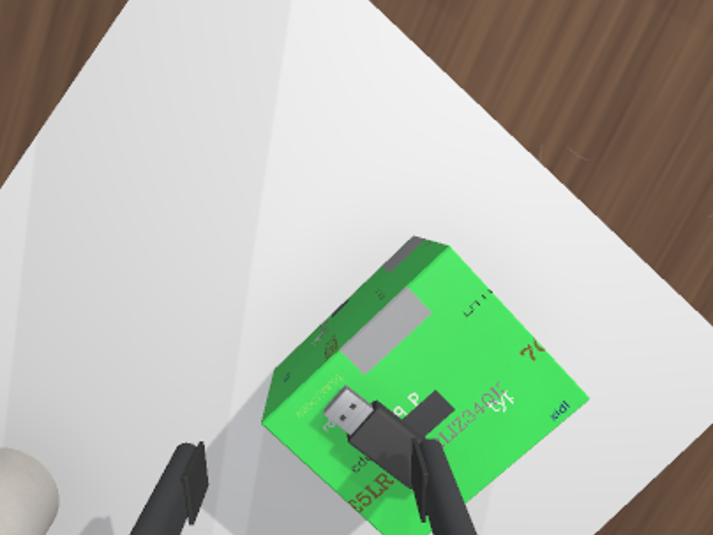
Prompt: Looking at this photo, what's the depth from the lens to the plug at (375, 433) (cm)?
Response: Roughly 15.8 cm.

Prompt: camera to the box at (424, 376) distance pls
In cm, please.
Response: Roughly 16.6 cm.

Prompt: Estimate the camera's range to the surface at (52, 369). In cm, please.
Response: Roughly 21.3 cm.

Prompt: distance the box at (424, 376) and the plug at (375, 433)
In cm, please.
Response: Roughly 2.6 cm.

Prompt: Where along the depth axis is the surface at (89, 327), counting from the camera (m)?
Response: Roughly 0.213 m.

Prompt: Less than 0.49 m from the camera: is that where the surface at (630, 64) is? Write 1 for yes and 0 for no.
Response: 1

